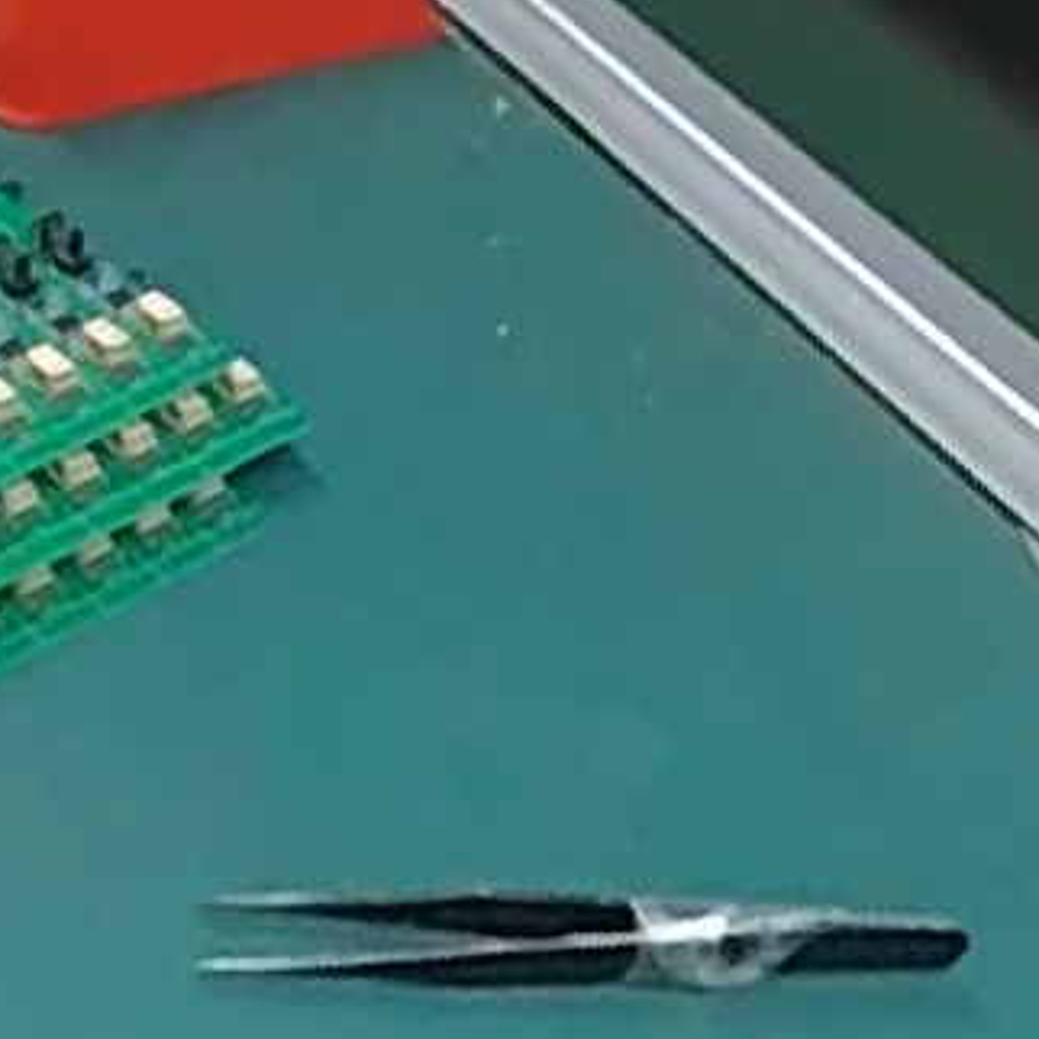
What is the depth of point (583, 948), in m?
0.351
